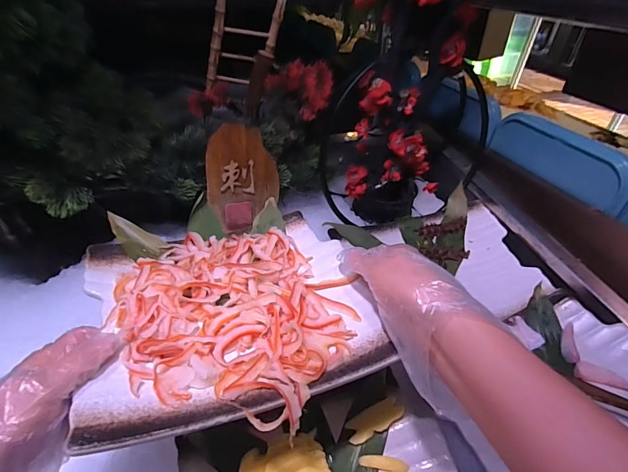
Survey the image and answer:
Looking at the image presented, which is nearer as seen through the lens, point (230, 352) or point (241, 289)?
point (230, 352)

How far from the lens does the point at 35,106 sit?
38.5cm

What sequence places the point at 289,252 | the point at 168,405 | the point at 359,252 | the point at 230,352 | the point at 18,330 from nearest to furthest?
the point at 168,405
the point at 230,352
the point at 359,252
the point at 289,252
the point at 18,330

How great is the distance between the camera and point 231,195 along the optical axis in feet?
1.716

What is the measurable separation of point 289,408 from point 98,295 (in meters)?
0.203

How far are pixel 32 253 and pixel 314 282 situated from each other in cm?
42.2

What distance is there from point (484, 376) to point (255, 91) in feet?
1.477

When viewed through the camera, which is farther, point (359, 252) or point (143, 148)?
point (143, 148)

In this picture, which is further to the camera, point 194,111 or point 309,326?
point 194,111

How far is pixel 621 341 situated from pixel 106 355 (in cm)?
56.4

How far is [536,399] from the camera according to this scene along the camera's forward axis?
24.1cm

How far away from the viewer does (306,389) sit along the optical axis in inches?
11.63

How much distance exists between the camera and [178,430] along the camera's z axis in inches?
10.17

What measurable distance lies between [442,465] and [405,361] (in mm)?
166

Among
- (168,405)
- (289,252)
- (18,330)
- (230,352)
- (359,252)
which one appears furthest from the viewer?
(18,330)

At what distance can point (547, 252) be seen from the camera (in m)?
0.578

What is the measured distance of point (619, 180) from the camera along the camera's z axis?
0.552m

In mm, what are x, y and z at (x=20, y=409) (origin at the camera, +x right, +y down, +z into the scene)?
(-187, 110, 227)

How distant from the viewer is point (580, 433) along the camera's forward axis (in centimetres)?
22.5

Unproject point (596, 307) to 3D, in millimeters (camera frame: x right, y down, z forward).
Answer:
(372, 95, 518)

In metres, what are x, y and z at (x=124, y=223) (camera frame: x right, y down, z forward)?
(-0.213, -0.015, 0.409)

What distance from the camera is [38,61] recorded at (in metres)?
0.373

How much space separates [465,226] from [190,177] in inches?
17.56
